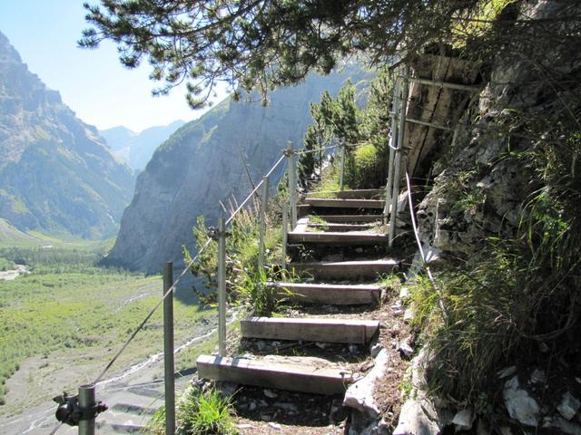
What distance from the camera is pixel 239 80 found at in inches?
196

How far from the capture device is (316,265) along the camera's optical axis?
532 centimetres

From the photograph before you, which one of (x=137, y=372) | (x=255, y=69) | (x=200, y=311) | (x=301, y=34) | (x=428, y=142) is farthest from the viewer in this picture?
(x=200, y=311)

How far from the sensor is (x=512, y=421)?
215 cm

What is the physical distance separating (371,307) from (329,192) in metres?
4.58

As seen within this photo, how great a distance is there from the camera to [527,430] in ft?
6.81

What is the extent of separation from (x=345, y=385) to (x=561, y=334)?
155 centimetres

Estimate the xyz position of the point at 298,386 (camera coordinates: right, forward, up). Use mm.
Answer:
(61, 3484, -1332)

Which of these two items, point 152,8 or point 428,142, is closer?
point 152,8

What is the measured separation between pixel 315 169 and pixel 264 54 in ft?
27.6

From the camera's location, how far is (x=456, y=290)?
9.48 ft

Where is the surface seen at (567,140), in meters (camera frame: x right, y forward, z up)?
(1.47, 2.35, 0.41)

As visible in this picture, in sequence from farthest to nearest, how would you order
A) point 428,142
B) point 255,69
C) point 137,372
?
point 137,372 → point 428,142 → point 255,69

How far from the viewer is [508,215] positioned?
2918 millimetres

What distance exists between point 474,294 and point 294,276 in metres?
2.80

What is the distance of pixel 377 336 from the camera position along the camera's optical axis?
3.84 meters

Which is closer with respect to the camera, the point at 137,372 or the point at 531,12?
the point at 531,12

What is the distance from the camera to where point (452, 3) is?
10.3 feet

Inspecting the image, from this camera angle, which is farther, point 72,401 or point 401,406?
point 401,406

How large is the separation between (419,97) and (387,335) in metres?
3.42

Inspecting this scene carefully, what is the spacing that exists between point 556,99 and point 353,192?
5710mm

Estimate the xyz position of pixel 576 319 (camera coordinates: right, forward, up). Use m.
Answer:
(1.44, 2.24, -0.52)

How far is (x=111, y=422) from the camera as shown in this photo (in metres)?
24.7
